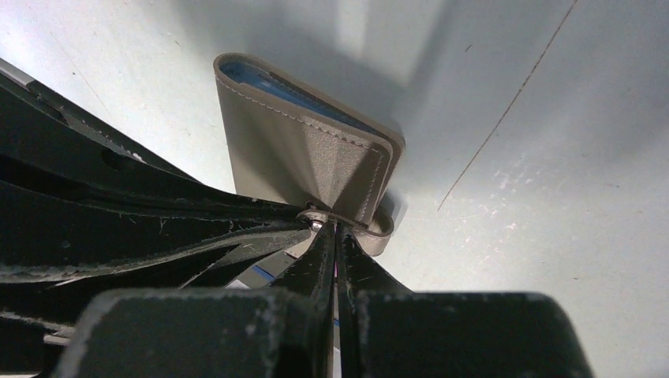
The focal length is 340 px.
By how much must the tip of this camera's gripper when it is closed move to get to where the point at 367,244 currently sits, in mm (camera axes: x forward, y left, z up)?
(4, -14, -7)

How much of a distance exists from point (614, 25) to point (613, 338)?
4.54 inches

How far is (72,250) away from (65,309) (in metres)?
0.024

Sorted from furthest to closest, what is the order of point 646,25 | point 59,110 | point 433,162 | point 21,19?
point 59,110, point 21,19, point 433,162, point 646,25

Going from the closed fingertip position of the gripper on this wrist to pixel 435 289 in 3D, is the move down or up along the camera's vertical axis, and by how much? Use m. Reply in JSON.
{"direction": "down", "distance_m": 0.032}

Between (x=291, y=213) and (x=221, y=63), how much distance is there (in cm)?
6.5

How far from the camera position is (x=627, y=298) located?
0.110 metres

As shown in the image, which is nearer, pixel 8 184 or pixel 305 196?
pixel 8 184

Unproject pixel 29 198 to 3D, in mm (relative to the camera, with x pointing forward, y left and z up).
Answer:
(73, 67, -2)

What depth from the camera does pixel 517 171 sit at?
102mm

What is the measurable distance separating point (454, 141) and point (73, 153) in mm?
108

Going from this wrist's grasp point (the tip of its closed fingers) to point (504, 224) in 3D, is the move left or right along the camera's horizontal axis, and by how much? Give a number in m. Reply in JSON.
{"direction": "right", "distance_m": 0.059}

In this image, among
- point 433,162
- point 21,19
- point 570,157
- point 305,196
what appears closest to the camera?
point 570,157

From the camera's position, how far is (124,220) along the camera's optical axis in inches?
3.63

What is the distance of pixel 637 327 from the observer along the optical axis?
11.6 cm

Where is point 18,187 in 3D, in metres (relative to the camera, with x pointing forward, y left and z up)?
(0.073, 0.069, 0.001)

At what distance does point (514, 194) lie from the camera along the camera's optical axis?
108mm

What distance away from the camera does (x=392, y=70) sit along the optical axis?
0.102 meters

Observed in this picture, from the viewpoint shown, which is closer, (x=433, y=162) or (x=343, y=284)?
(x=343, y=284)

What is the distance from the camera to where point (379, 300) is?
0.034 meters

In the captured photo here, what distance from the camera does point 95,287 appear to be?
0.099 m

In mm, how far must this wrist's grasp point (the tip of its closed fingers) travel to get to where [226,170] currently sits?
93

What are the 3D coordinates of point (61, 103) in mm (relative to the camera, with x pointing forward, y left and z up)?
(298, 244, 77)

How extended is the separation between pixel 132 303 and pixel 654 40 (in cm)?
9.9

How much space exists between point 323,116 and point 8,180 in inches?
3.28

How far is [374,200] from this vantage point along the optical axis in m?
0.130

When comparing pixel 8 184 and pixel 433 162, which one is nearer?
pixel 8 184
